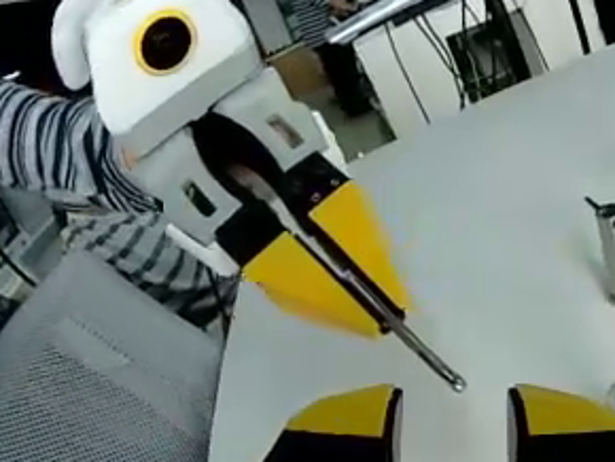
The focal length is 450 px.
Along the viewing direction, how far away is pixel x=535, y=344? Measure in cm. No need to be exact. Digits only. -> 22
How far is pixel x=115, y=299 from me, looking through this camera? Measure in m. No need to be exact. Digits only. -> 0.37
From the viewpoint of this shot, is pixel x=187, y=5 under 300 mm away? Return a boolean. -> True
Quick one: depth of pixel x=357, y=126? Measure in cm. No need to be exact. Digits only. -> 359
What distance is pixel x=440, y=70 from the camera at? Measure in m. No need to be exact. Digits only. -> 1.95
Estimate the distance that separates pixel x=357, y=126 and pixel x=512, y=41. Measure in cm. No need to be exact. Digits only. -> 288
